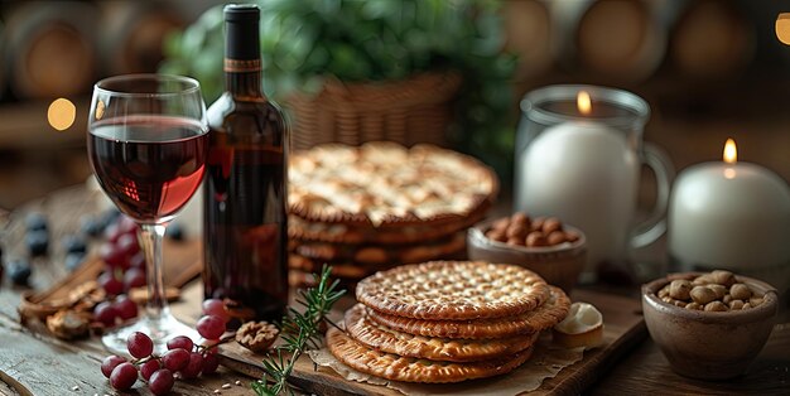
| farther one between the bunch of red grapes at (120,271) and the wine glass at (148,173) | bunch of red grapes |
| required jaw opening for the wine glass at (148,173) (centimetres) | 8 |
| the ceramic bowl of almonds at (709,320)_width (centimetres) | 9 |
